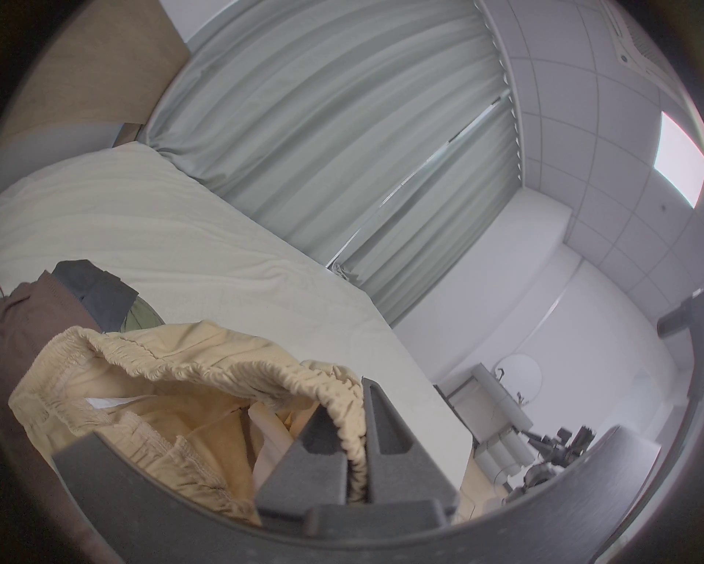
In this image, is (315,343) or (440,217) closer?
(315,343)

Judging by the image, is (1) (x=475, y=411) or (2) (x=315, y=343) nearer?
(2) (x=315, y=343)

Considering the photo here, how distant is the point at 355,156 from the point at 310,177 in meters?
0.304

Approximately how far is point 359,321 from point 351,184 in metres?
0.838

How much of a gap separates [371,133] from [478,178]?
4.101 feet

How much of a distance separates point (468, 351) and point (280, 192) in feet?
8.173

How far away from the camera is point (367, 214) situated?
131.3 cm

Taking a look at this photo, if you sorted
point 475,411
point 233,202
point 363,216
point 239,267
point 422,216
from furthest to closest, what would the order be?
1. point 475,411
2. point 422,216
3. point 363,216
4. point 233,202
5. point 239,267

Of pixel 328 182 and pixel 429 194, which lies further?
pixel 429 194

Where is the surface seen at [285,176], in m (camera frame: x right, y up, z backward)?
(-0.370, 0.592, -0.943)

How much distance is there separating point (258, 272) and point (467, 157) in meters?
1.795

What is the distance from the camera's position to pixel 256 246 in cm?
76.0

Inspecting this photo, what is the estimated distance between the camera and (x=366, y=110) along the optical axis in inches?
33.87

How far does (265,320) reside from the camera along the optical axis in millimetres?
467

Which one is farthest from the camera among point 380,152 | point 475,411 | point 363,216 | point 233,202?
point 475,411

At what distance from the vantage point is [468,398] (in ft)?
6.544

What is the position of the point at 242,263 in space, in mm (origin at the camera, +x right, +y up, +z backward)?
(-363, 64, -577)

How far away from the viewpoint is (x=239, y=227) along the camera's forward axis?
2.494ft

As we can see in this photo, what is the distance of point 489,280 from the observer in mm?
1941

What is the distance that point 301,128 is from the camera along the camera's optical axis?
82.6 cm

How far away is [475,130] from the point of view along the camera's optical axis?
47.49 inches

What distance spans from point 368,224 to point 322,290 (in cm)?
66.7

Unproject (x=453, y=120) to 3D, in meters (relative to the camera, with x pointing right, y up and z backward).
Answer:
(0.783, 1.243, -1.071)
